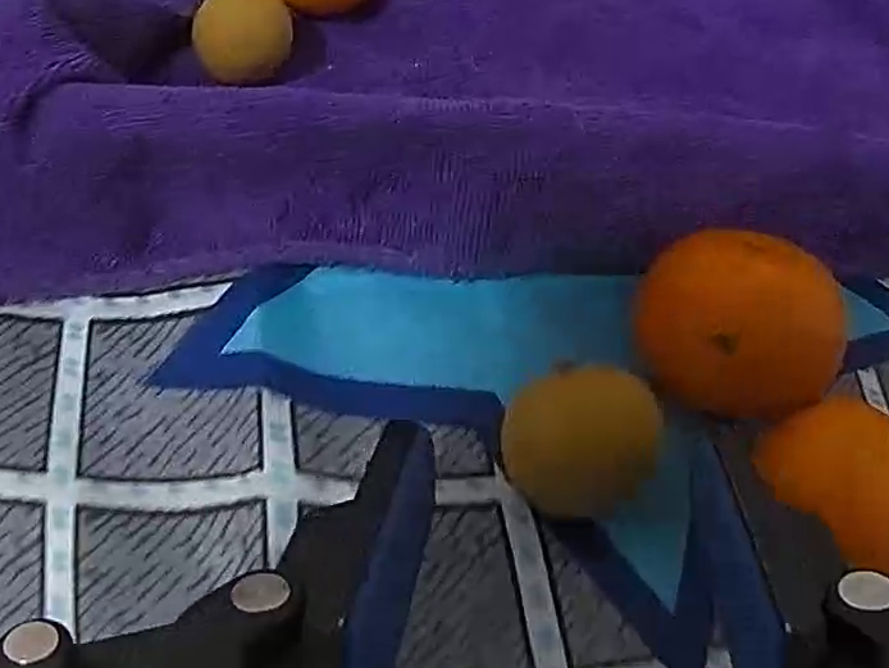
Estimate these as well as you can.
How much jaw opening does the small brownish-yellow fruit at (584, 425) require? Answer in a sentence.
The width across the small brownish-yellow fruit at (584, 425) works out to 1.0 inches.
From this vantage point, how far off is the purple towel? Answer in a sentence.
Seen from the camera, the purple towel lies at a depth of 8.6 inches.
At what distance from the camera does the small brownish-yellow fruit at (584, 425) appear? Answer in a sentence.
The small brownish-yellow fruit at (584, 425) sits 4.9 inches from the camera.
